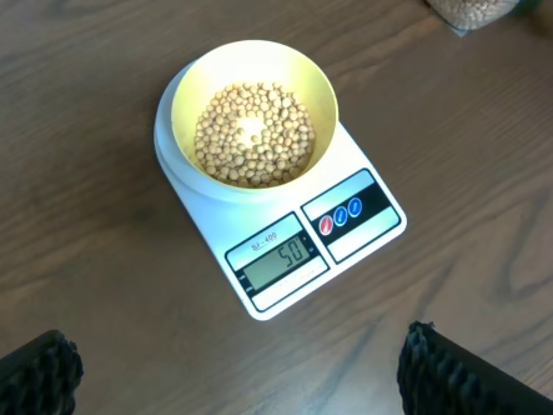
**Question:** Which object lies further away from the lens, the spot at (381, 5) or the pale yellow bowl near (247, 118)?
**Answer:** spot at (381, 5)

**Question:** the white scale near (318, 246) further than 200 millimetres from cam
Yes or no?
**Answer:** yes

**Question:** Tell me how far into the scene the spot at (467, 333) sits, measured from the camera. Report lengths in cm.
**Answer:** 33.7

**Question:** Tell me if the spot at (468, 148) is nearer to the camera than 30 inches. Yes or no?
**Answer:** yes

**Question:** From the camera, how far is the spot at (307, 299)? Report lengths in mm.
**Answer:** 334

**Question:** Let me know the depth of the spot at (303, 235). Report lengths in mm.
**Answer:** 331

